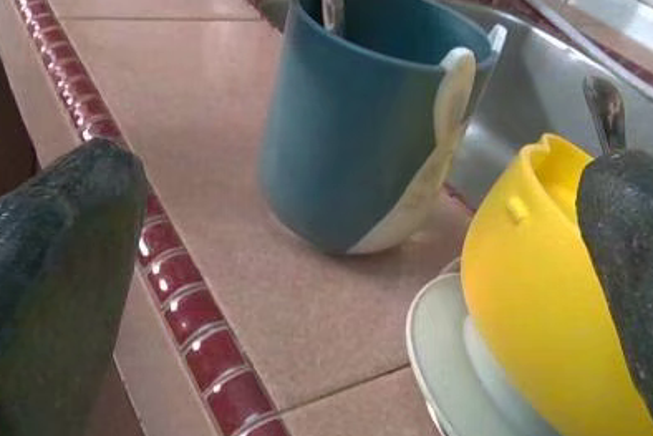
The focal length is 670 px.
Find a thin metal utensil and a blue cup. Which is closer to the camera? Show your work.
Thin metal utensil: at (332, 2), depth: about 27.5 cm
Blue cup: at (373, 101), depth: about 23.4 cm
Depths: 23.4 < 27.5
Closer to the camera: blue cup
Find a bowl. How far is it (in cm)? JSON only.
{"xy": [536, 299], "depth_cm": 16.5}
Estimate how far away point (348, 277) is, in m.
0.273
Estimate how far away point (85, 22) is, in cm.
41.6
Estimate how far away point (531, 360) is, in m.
0.167
